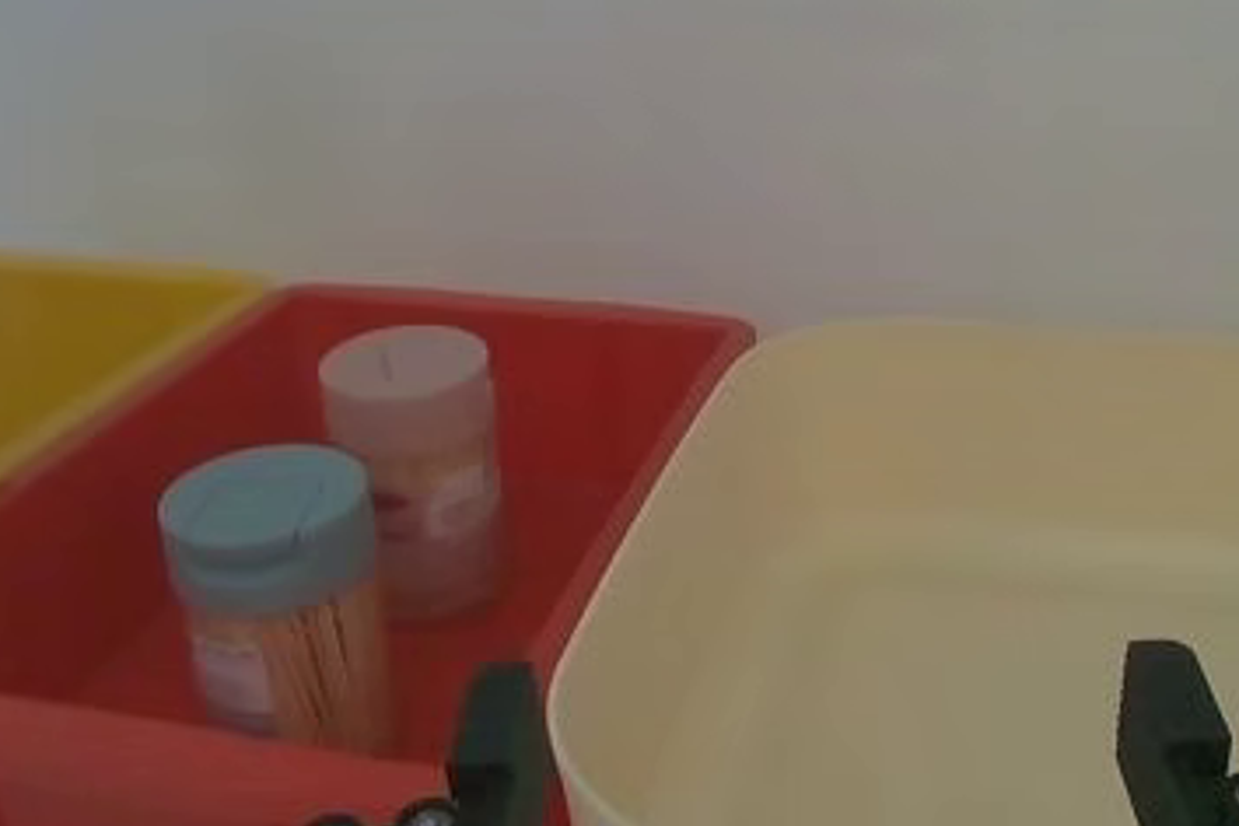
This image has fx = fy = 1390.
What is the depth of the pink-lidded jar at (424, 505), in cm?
42.7
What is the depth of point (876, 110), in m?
0.514
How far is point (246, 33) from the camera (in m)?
0.551
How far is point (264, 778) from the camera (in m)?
0.268
